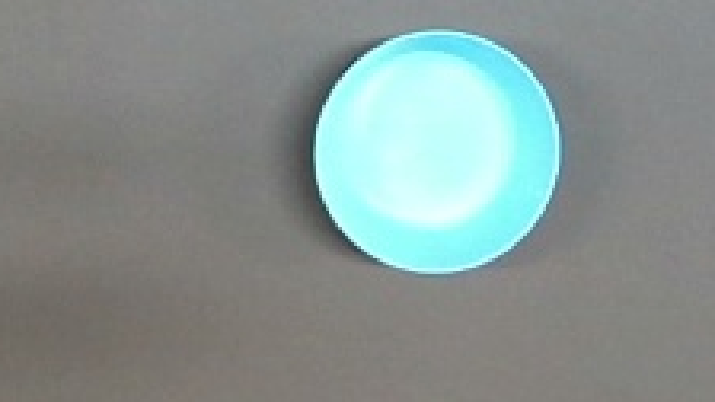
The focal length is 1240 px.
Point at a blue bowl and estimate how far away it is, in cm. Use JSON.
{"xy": [435, 126], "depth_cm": 63.8}
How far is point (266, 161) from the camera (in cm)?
64.8
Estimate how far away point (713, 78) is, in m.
0.638
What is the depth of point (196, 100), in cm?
64.5
